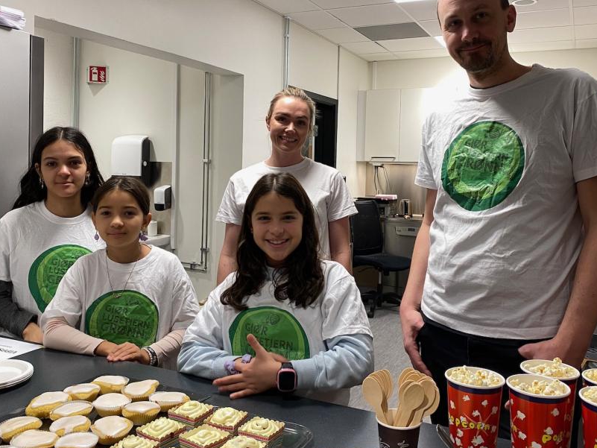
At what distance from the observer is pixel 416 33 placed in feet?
16.5

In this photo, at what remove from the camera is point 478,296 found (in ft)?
4.58

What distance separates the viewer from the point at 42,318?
1686 mm

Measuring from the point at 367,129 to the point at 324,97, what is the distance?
0.99m

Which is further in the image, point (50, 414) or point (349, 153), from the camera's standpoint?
point (349, 153)

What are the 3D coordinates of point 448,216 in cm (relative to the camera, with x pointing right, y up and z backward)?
(40, 2, -147)

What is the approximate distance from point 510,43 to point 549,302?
446cm

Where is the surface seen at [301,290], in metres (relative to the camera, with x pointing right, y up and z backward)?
(0.01, -0.18, -1.48)

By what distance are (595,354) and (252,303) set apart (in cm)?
343

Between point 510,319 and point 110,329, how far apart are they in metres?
1.15

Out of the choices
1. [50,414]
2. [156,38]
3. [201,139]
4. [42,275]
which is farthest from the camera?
[201,139]

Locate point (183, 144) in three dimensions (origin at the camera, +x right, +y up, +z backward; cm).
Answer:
(-91, 62, -435)

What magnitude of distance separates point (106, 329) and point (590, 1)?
13.2 feet

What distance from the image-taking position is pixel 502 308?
1377 millimetres

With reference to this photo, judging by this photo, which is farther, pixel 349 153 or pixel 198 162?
pixel 349 153

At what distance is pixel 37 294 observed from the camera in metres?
1.83

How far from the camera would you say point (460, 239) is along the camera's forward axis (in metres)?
1.42

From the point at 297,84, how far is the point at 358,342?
3.81 metres

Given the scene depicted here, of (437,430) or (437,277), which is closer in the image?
(437,430)

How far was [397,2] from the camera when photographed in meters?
4.14

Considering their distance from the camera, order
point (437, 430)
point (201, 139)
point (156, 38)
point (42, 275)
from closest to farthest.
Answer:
point (437, 430) < point (42, 275) < point (156, 38) < point (201, 139)

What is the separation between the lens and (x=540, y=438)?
78cm

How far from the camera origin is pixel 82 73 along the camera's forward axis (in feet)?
14.6
